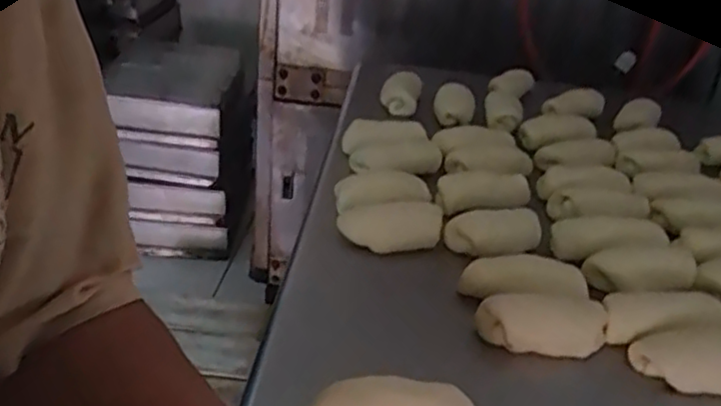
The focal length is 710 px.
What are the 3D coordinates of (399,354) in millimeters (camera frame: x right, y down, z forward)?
(37, 141, 662)

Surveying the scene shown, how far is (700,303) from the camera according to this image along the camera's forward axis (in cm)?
69.5

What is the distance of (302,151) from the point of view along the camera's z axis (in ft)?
5.74

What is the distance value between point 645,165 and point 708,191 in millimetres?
106

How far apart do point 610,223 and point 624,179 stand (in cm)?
12.6

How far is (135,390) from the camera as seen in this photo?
34.2 cm

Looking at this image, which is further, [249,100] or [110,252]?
[249,100]

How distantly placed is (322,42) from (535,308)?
109.8 centimetres

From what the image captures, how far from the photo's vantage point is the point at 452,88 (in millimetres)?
1102

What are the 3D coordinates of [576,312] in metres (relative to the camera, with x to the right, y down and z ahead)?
(0.194, 0.098, 0.639)

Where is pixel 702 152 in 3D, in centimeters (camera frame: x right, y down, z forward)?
(49.2, -7.3, 102.3)

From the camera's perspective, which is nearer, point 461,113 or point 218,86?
point 461,113

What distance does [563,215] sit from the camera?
2.697ft

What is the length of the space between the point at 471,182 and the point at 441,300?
0.675 ft

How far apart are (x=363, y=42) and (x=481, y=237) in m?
0.90

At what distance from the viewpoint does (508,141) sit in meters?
0.97

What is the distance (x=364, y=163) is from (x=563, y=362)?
1.143ft

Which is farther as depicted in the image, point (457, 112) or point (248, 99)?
point (248, 99)

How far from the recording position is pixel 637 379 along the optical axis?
2.092 ft

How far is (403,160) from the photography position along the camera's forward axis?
3.013 ft

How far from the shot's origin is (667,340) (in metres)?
0.63

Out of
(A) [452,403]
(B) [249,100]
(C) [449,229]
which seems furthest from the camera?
(B) [249,100]

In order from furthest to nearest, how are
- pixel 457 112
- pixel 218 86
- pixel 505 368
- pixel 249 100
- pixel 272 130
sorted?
1. pixel 249 100
2. pixel 218 86
3. pixel 272 130
4. pixel 457 112
5. pixel 505 368
